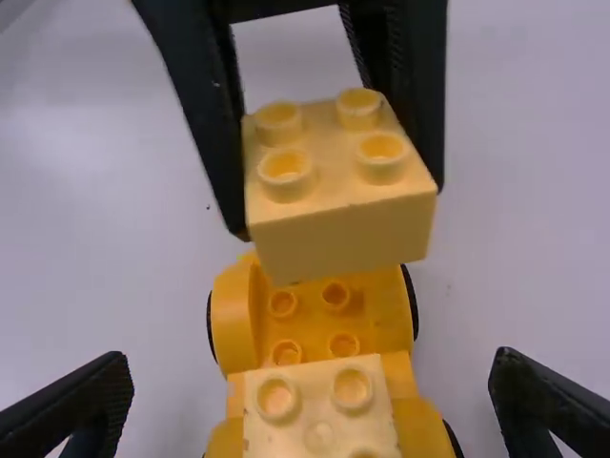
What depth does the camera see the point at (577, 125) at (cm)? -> Its depth is about 18.3 cm.
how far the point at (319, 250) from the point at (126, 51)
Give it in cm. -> The distance is about 30.7 cm.
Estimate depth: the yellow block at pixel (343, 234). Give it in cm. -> I'd say 6.5 cm.
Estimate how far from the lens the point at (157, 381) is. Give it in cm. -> Roughly 12.7 cm.
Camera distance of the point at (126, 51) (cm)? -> Close to 29.3 cm.
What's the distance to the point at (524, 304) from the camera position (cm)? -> Roughly 12.9 cm.
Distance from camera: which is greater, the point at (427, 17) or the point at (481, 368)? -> The point at (481, 368), it's more distant.
